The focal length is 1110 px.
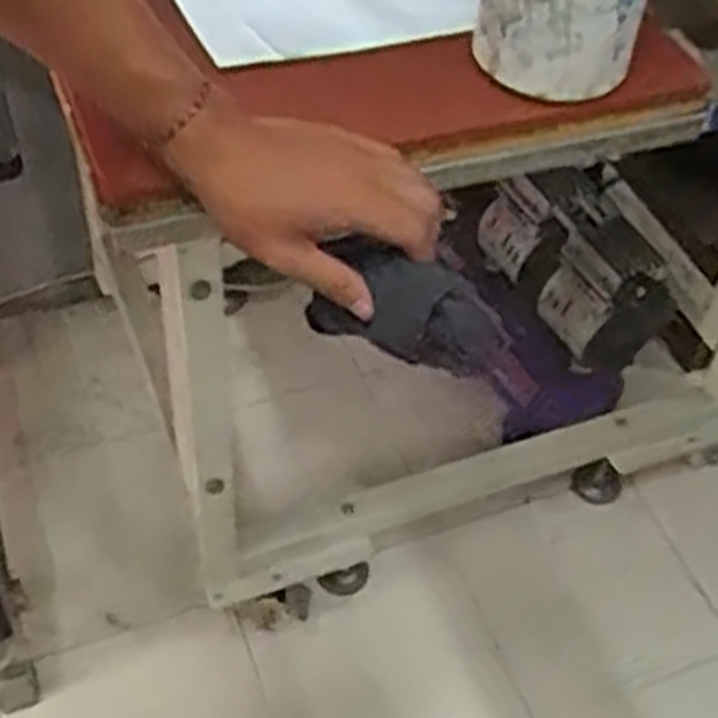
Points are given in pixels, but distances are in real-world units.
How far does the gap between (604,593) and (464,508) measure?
252 millimetres

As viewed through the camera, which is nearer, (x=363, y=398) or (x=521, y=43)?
(x=521, y=43)

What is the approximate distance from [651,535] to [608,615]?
0.140m

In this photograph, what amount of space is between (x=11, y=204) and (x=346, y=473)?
71.9cm

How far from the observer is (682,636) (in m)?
1.636

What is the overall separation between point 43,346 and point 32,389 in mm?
75

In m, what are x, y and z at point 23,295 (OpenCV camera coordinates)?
(-0.564, -0.108, 1.883)

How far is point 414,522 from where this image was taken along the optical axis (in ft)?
5.818

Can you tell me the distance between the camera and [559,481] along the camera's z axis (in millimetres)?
1760

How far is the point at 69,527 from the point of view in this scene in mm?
1673

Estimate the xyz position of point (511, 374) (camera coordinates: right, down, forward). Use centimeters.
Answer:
(24.9, 2.6, 179.3)

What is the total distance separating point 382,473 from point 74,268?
619 millimetres

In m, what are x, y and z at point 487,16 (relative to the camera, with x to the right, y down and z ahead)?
(0.082, -0.218, 0.695)

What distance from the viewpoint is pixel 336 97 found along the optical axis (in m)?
0.915

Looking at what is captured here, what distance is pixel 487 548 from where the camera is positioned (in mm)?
1722

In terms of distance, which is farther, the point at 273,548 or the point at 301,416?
the point at 301,416

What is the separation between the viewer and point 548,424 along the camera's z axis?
176.0cm

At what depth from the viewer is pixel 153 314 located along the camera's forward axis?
61.06 inches

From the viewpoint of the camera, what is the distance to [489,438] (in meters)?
1.811

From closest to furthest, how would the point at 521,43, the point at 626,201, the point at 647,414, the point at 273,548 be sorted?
1. the point at 521,43
2. the point at 273,548
3. the point at 647,414
4. the point at 626,201

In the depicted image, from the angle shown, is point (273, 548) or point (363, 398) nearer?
point (273, 548)

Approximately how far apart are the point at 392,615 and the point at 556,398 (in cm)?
44.3

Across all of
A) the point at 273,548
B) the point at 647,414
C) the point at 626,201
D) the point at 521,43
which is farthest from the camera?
the point at 626,201
